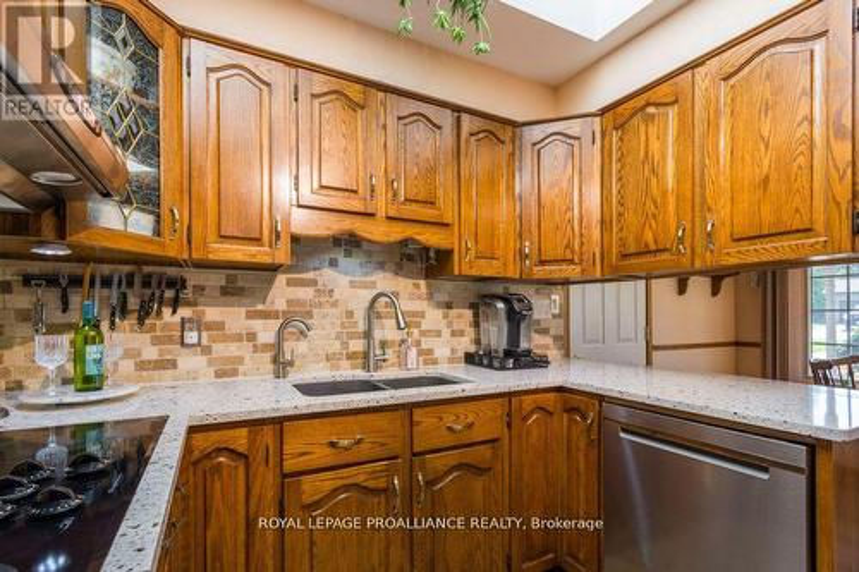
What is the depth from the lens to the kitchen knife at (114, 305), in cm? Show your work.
Edge pixels: (115, 273), (112, 330)
Actual size across the view ≈ 21.0 cm
Size in the image = √((115 - 112)² + (330 - 273)²) = 57 px
Focal length ≈ 460 px
Distance from the camera = focal length · actual size / size in the image = 460 · 21.0 / 57 = 169.5 cm
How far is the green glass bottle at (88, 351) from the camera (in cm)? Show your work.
Edge pixels: (89, 299), (88, 391)
Actual size across the view ≈ 29.8 cm
Size in the image = √((89 - 88)² + (391 - 299)²) = 92 px
Distance from the camera = focal length · actual size / size in the image = 460 · 29.8 / 92 = 149.0 cm
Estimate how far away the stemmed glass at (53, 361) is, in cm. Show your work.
Edge pixels: (51, 334), (50, 397)
Actual size across the view ≈ 19.7 cm
Size in the image = √((51 - 50)² + (397 - 334)²) = 63 px
Distance from the camera = focal length · actual size / size in the image = 460 · 19.7 / 63 = 143.8 cm
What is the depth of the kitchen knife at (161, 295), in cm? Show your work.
Edge pixels: (163, 273), (158, 317)
Actual size across the view ≈ 16.9 cm
Size in the image = √((163 - 158)² + (317 - 273)²) = 44 px
Distance from the camera = focal length · actual size / size in the image = 460 · 16.9 / 44 = 176.7 cm
